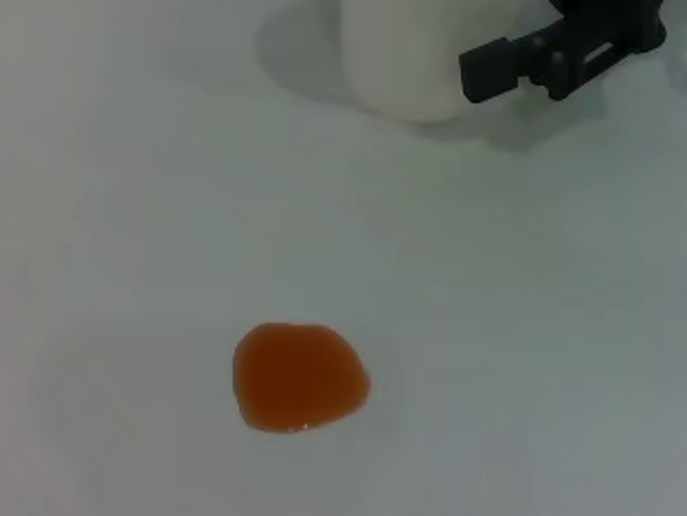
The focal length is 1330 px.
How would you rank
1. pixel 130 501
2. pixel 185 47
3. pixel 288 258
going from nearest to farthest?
pixel 130 501, pixel 288 258, pixel 185 47

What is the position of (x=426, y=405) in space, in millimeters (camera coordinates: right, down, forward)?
(24, 43, 392)

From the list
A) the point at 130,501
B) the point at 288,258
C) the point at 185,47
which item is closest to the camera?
the point at 130,501

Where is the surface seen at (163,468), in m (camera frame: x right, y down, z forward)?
(-0.048, 0.057, 0.365)

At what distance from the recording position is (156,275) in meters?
0.413

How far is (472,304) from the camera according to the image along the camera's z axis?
1.387ft

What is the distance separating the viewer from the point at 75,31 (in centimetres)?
48.9

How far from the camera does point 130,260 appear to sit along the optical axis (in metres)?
0.416

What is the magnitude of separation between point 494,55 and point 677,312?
0.337 feet

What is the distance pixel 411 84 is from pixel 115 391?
5.87 inches

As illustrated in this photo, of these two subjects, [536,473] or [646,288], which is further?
[646,288]

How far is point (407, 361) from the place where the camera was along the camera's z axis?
15.84 inches

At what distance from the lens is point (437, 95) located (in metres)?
0.458

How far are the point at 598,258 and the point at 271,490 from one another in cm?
14.6

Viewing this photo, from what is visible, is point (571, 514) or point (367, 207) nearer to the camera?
point (571, 514)

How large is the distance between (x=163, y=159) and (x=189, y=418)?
107 millimetres

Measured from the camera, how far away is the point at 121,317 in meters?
0.400

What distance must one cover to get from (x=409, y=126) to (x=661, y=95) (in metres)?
0.107

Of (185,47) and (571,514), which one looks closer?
(571,514)

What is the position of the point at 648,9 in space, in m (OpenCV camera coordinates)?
(0.099, -0.081, 0.429)

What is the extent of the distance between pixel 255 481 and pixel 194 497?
17 millimetres

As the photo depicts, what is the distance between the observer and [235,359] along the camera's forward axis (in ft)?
1.292

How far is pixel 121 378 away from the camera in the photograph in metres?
0.384
